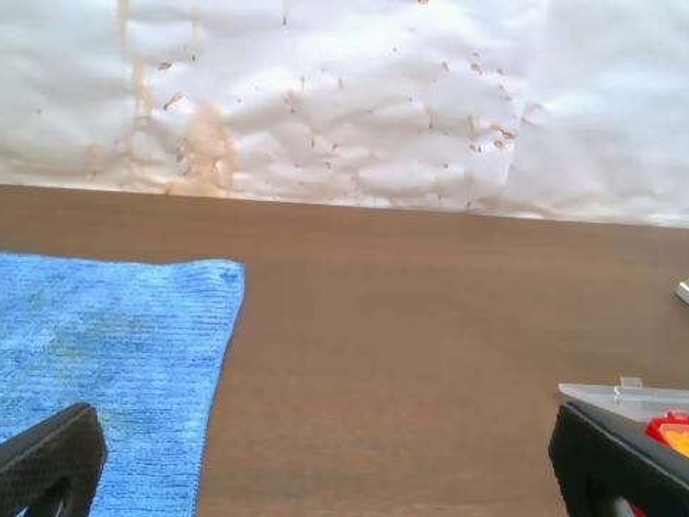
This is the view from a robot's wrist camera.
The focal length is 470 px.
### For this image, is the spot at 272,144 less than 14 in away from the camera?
no

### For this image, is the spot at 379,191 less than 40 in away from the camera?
yes

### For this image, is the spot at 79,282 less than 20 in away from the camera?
yes

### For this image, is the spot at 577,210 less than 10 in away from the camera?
no

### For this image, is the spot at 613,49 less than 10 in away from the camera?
no

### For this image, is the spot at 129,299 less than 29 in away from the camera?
yes

